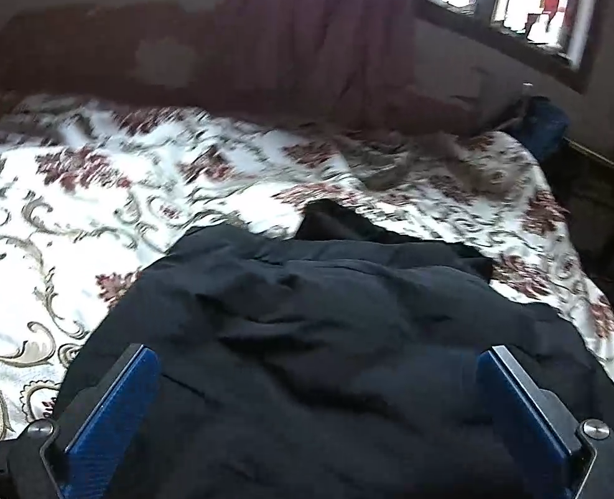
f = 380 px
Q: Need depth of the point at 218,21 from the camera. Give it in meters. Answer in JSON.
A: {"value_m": 1.007}
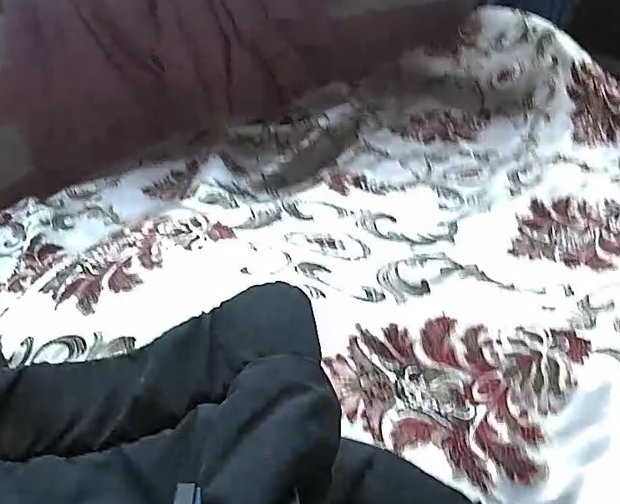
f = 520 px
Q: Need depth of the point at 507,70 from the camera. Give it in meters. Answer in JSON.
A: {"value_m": 0.804}
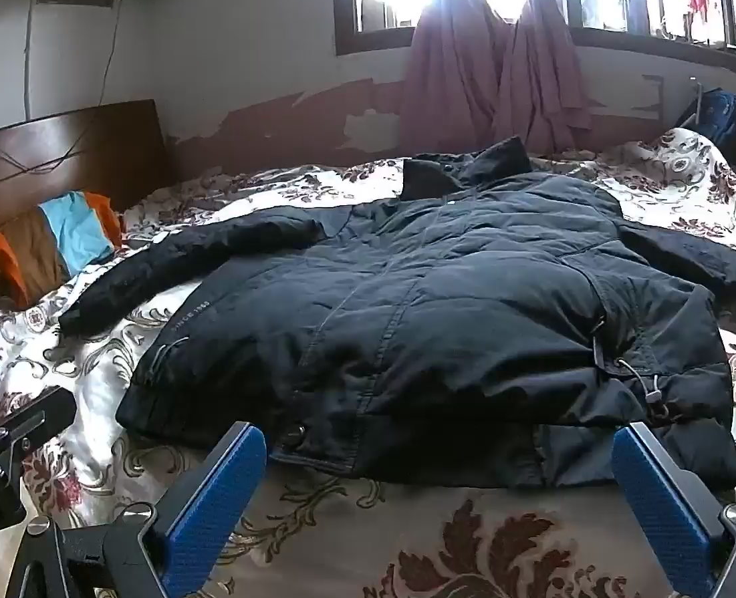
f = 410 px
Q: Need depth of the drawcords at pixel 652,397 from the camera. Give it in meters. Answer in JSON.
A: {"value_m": 0.186}
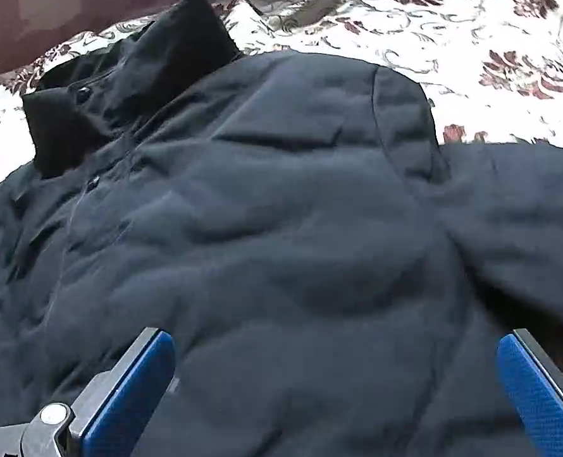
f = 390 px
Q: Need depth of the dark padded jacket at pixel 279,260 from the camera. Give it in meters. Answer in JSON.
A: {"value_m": 0.201}
